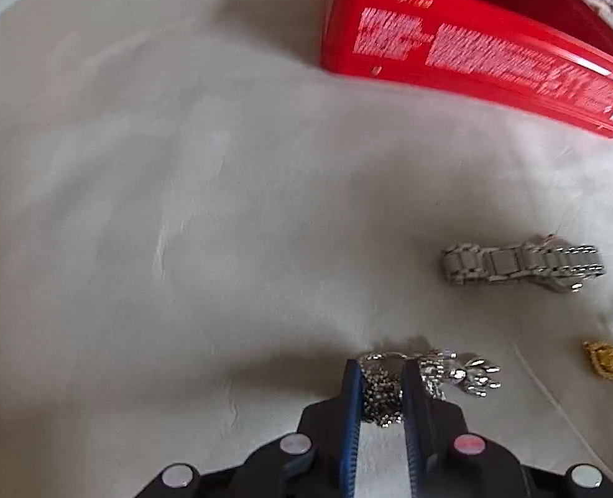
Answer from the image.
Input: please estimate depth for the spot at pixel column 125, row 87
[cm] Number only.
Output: 20.1
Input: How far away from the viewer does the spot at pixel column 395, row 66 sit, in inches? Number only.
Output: 8.1
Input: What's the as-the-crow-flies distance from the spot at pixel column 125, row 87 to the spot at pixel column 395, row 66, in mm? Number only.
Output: 163
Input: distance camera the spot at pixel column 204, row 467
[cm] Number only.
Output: 11.2
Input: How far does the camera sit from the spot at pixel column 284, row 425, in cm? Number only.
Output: 12.1
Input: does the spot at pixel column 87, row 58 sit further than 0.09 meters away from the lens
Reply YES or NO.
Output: YES
